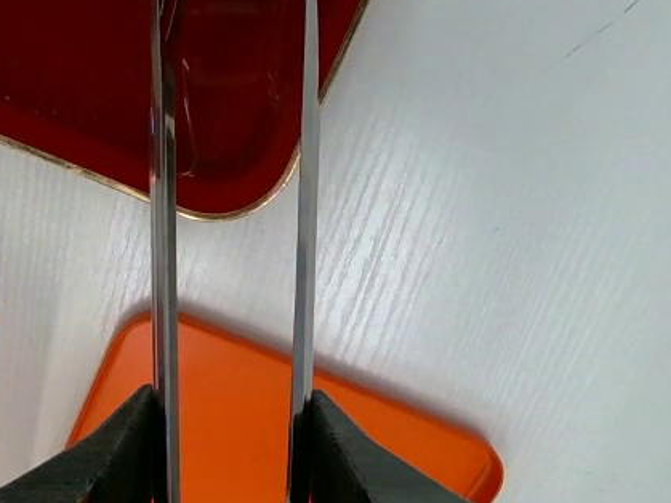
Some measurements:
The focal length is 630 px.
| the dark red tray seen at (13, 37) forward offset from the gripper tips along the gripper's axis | 5 inches |
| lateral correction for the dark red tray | 3 inches left |
